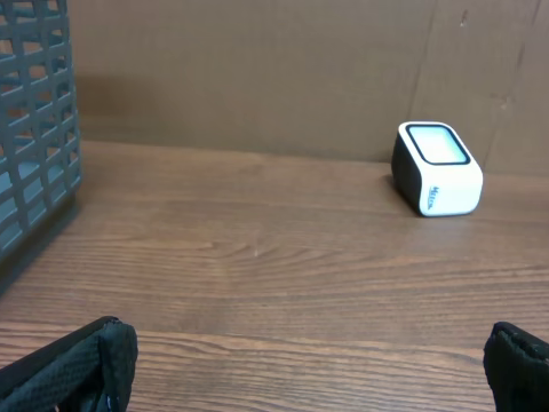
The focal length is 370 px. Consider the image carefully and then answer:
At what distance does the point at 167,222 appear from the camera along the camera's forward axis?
43.7 centimetres

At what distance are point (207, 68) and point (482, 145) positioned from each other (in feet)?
1.50

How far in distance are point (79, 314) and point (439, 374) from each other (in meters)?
0.29

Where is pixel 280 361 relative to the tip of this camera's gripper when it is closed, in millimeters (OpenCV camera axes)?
(-2, 83, 186)

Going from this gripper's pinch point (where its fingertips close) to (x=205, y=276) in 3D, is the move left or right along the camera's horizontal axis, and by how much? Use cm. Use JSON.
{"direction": "left", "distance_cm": 7.2}

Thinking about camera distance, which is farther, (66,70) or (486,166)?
(486,166)

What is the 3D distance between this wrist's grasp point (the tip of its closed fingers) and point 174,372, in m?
0.21

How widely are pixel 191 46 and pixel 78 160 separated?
0.26m

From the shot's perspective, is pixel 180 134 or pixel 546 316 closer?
pixel 546 316

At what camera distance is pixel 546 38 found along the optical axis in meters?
0.50

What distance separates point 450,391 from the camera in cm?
25.9

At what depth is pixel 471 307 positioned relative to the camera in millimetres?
332

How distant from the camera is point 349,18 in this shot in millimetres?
519

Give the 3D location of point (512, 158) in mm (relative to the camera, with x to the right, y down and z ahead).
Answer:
(400, -80, 588)

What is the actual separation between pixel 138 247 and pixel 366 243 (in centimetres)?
24.4

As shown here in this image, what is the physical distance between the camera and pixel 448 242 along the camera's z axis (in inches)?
16.57

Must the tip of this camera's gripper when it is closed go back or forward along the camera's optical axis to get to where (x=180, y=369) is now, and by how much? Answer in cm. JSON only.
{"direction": "forward", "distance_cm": 17.9}

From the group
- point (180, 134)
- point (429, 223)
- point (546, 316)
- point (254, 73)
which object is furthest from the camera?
point (180, 134)

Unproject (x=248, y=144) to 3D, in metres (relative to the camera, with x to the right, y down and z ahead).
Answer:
(-0.042, -0.102, 0.630)

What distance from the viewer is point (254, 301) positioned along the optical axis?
1.095 ft

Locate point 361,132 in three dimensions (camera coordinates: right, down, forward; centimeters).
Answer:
(14.3, -12.0, 59.7)

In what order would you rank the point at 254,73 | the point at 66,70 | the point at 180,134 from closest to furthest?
the point at 66,70 → the point at 254,73 → the point at 180,134

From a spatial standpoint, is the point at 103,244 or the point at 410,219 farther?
the point at 410,219

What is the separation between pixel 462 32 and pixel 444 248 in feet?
1.06

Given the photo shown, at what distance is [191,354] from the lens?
0.933 feet

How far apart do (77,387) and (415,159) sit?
447 millimetres

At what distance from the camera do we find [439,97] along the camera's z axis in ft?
1.82
